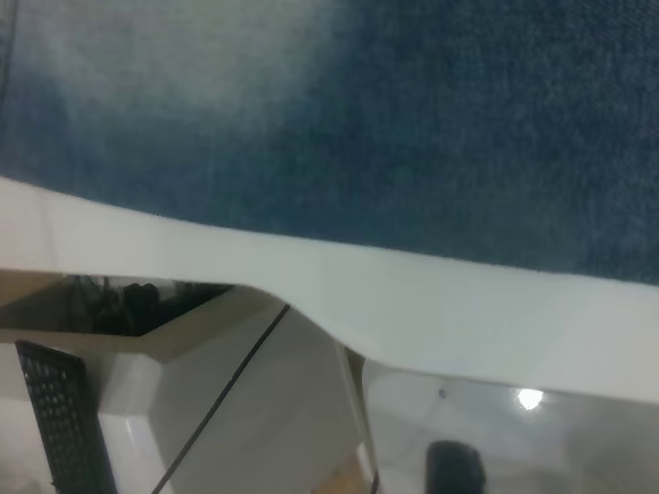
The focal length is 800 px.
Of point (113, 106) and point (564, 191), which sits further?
point (113, 106)

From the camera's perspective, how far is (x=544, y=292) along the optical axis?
21.9 cm

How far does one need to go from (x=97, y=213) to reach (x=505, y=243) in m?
0.182

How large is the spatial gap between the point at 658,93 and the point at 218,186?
142 millimetres

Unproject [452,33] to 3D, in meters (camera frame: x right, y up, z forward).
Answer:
(0.031, 0.053, 0.204)

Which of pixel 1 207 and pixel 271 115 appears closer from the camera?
pixel 271 115

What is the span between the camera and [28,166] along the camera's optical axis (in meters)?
0.325

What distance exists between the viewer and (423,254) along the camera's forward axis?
23.7 centimetres

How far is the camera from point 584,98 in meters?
0.191

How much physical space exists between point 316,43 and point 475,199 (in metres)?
0.062

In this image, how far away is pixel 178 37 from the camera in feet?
0.840

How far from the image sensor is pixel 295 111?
24.0 centimetres

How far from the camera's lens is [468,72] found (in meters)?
0.205

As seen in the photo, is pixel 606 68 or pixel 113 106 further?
pixel 113 106

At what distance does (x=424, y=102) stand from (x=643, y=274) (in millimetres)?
71

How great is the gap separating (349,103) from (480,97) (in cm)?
4.0

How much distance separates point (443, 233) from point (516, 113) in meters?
0.040

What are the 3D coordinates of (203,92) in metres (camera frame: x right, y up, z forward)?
(-0.039, 0.049, 0.257)

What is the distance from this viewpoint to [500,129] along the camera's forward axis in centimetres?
20.5

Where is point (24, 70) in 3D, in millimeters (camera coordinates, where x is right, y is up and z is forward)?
(-112, 65, 306)

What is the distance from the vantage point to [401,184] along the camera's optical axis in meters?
0.227
